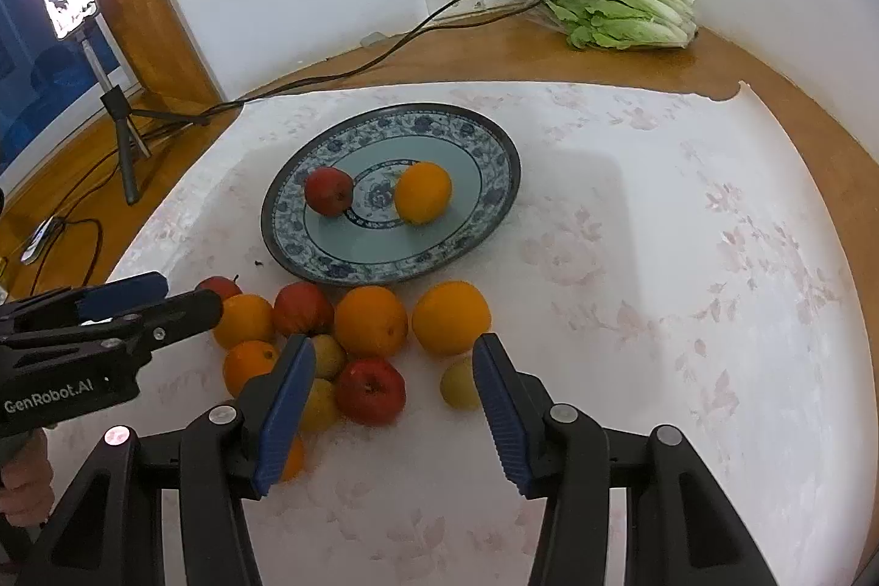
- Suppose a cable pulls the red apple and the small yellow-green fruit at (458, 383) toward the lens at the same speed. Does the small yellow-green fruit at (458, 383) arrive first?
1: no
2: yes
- 2
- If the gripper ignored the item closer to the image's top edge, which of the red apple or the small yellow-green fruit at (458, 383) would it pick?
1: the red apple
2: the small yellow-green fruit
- 2
